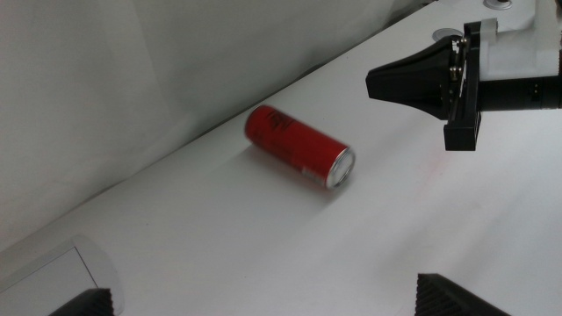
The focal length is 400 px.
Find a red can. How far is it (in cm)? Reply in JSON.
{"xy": [319, 156], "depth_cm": 43.3}
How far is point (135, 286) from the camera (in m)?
0.419
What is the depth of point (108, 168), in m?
0.482
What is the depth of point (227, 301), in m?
0.399
